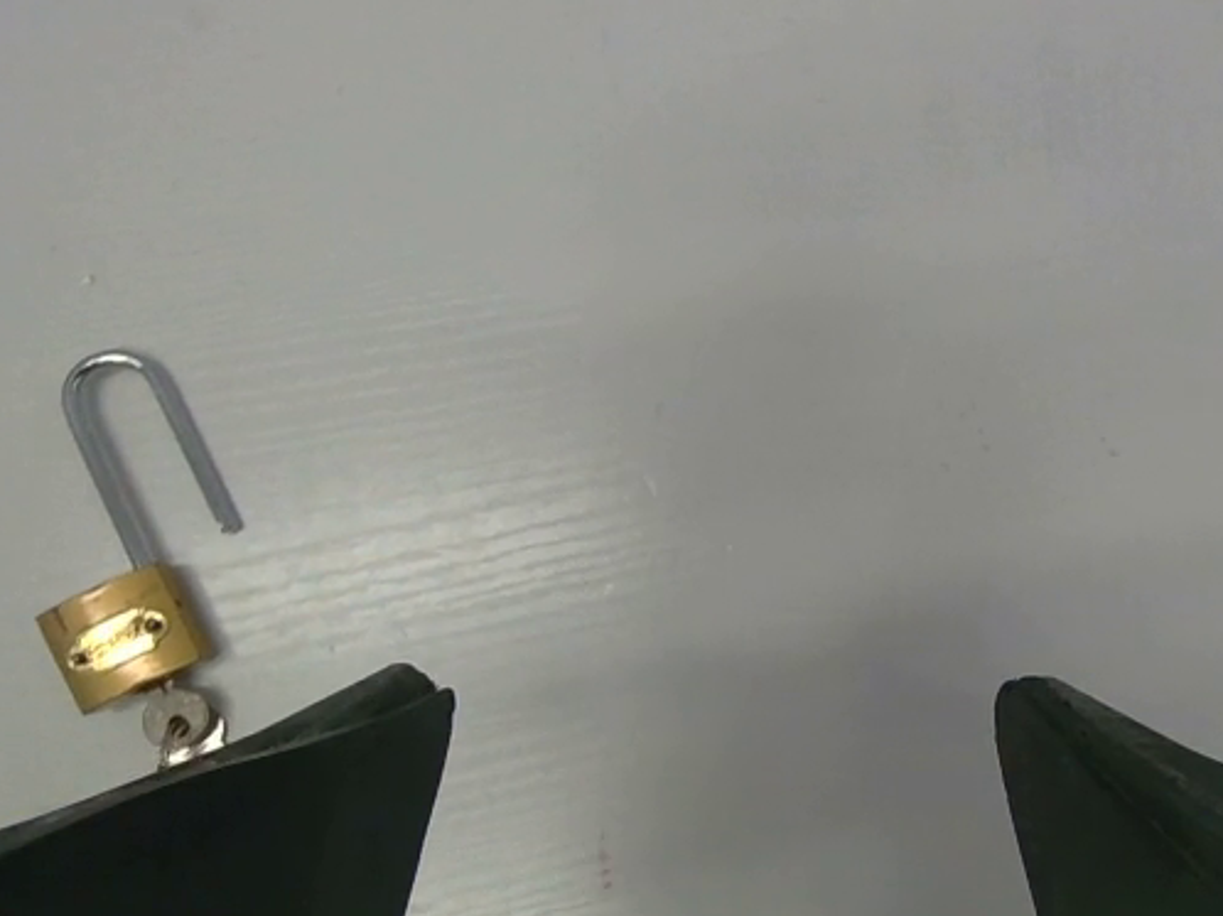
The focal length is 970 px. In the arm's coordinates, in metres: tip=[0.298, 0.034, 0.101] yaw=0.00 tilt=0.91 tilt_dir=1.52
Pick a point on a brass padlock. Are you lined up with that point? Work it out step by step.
Brass padlock: at (121, 637)
Going straight down, the gripper lands at: (700, 656)
Offset right in the picture ≈ -0.137 m
Offset up in the picture ≈ 0.005 m
Picture right, in the arm's axes = (cos(yaw), sin(yaw)) = (cos(0.00), sin(0.00)) = (1.000, 0.000)
Picture up, in the arm's axes = (-sin(yaw), cos(yaw)) = (0.000, 1.000)
Move = offset right * picture right + offset up * picture up = -0.137 * (1.000, 0.000) + 0.005 * (0.000, 1.000) = (-0.137, 0.005) m
New position = tip + move = (0.298, 0.034) + (-0.137, 0.005) = (0.161, 0.039) m
Length of the move = sqrt((-0.137)^2 + 0.005^2) = 0.137 m
Lined up (within 0.02 m)? 0.137 >= 0.02, so no
